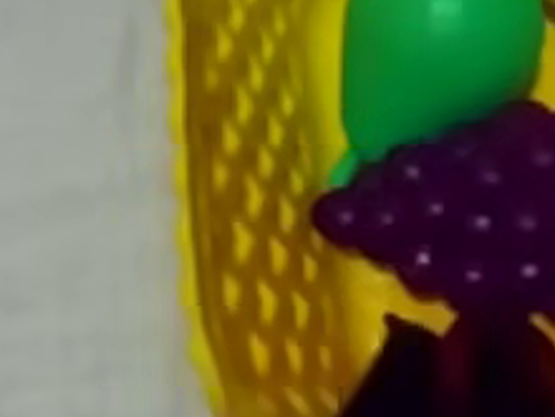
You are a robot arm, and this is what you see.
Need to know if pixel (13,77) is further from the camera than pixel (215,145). yep
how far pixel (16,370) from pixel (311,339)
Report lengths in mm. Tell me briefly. Around 124mm, point to point.
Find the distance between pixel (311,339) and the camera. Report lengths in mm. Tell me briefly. 269mm.
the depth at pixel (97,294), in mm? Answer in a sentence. The depth is 338mm.
